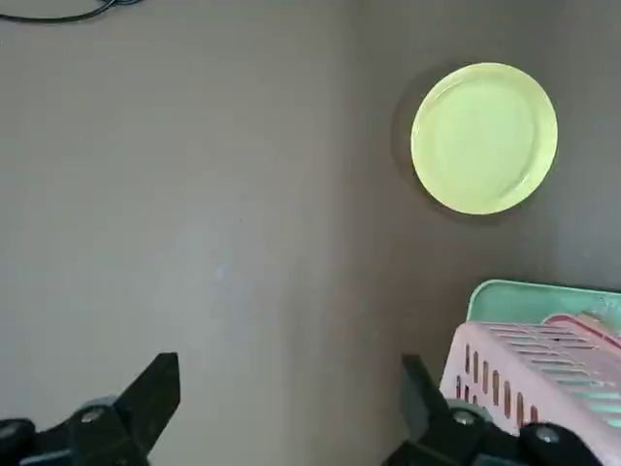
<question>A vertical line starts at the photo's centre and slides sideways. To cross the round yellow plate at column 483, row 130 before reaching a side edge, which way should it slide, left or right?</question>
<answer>right</answer>
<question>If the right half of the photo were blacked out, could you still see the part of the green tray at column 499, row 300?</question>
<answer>no</answer>
